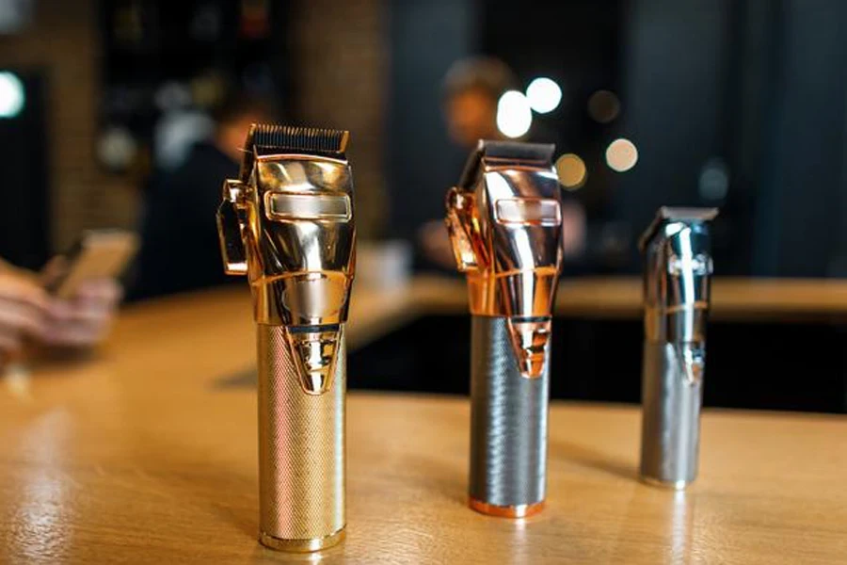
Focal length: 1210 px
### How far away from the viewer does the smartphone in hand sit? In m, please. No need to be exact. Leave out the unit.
1.3

